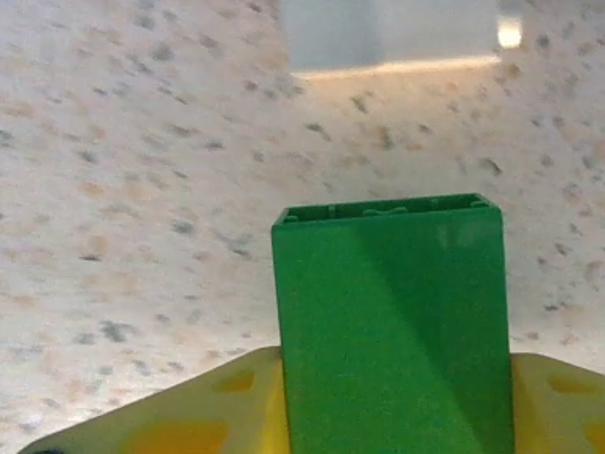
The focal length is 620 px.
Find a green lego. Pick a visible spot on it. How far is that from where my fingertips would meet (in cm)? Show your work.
Where the fingertips would meet: at (403, 386), depth ≈ 9.3 cm
Green lego: at (389, 288), depth ≈ 8.4 cm
Ahead = object depth - fingertip depth = 8.4 - 9.3 = -0.9 cm
Right of the fingertips ≈ -0.2 cm
Down from the fingertips ≈ -1.7 cm
Distance = √(ahead² + right² + down²) = √((-0.9)² + (-0.2)² + (-1.7)²) = 1.9 cm
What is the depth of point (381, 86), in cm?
12.5
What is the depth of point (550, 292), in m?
0.13
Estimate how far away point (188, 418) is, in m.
0.07
